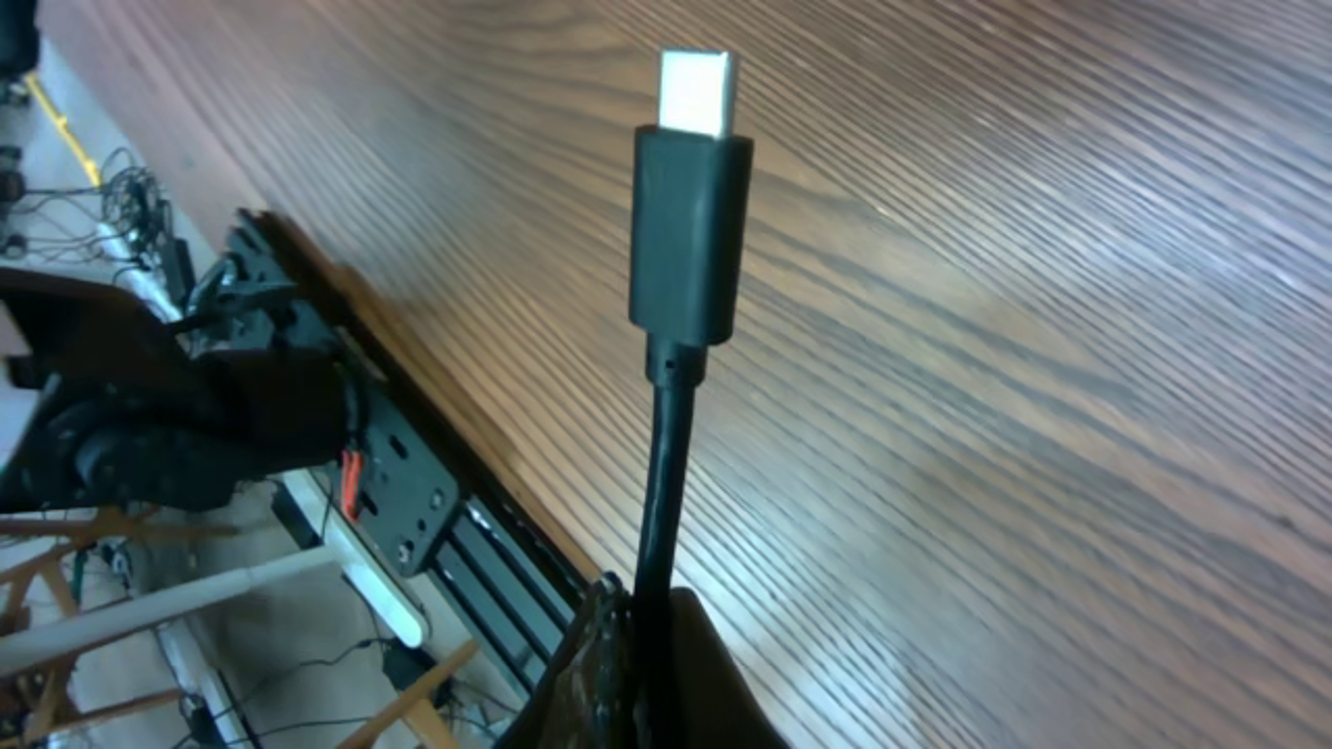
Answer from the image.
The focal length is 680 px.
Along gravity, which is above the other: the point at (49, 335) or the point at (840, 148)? the point at (49, 335)
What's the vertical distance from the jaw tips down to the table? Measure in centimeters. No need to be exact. 17 cm
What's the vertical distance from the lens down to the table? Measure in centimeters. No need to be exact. 25 cm
